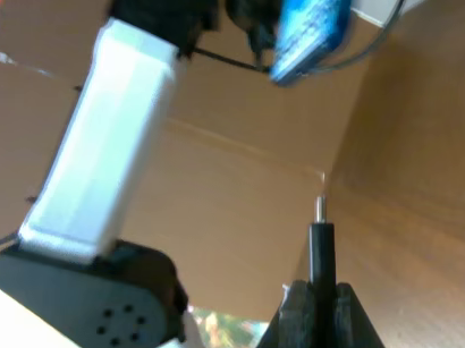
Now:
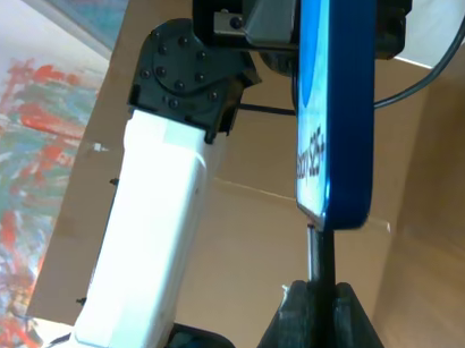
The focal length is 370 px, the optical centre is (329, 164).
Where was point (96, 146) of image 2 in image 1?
[1, 57]
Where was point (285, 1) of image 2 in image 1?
out of view
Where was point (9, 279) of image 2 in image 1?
out of view
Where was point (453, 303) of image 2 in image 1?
[378, 247]
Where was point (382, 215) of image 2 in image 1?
[319, 166]
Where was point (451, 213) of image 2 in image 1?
[385, 167]
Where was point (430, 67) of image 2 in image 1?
[381, 26]
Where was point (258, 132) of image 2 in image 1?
[197, 66]
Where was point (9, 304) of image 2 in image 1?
out of view
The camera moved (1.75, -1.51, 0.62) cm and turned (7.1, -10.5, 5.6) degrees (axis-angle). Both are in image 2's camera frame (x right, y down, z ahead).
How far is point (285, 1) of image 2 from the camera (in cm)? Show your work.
Same point in image 1: out of view, so can't triangulate
Depth: about 14.2 cm
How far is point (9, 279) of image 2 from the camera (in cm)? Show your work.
Same point in image 1: out of view, so can't triangulate
Depth: about 219.9 cm
